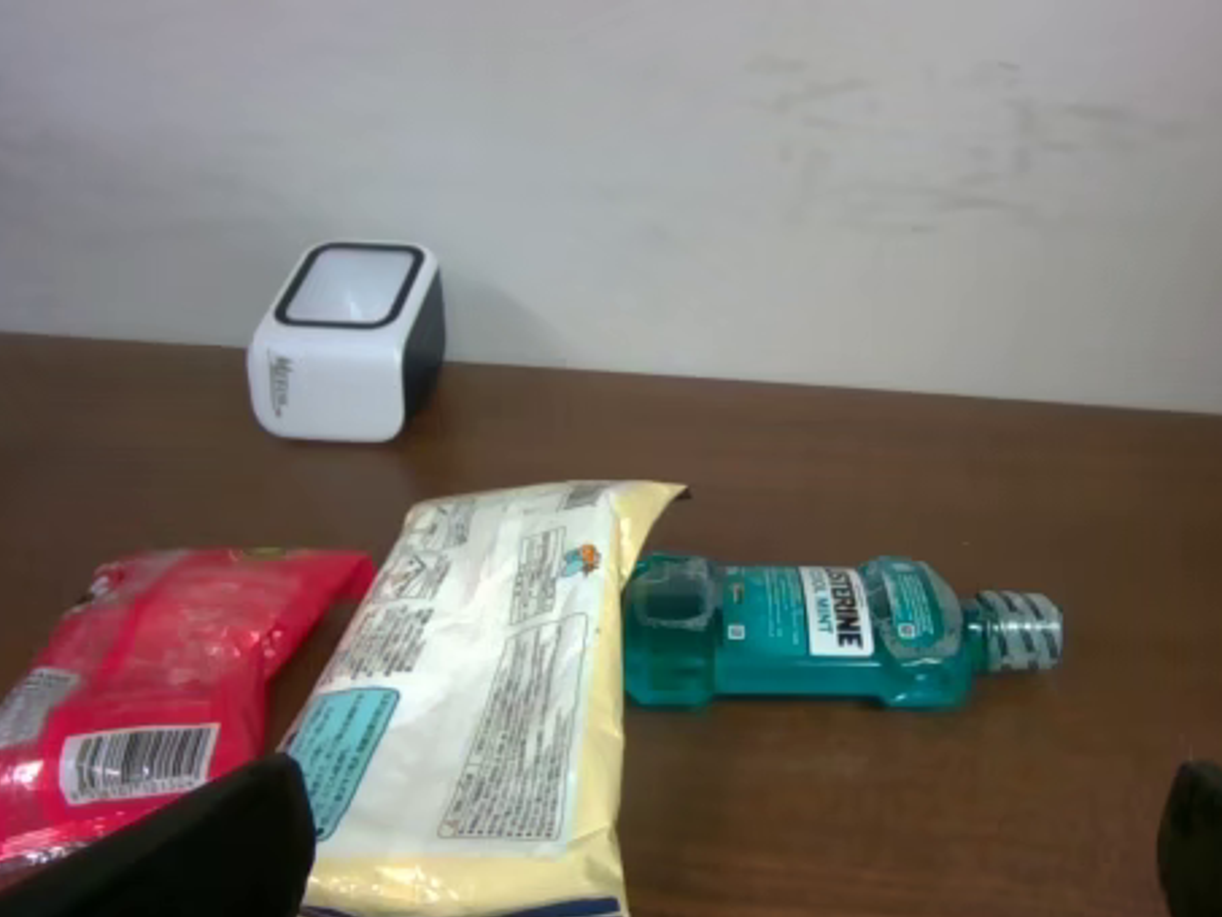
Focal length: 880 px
In a mirror-image copy of this picture, where would the barcode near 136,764 be relative to the bottle near 826,632: right or left?

right

Spin the picture half a turn in its own plane. Which side of the bottle near 826,632 is the barcode on then, right or left?

right

